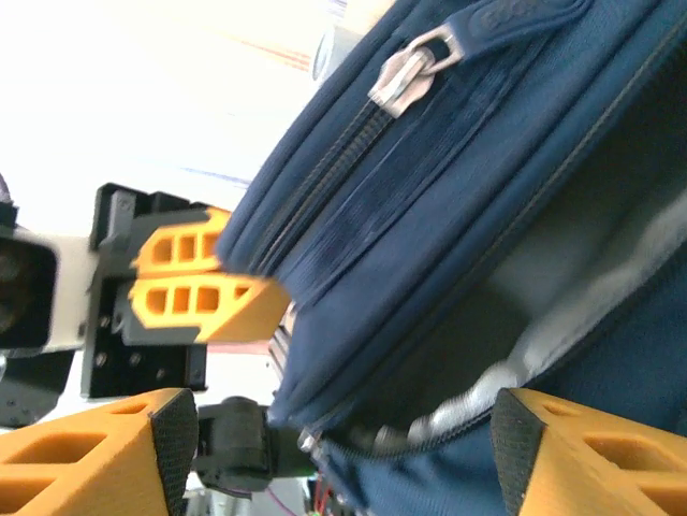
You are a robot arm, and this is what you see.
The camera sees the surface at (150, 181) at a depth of 27.0 in.
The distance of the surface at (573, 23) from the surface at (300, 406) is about 4.5 in.
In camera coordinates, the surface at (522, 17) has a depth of 3.5 in.
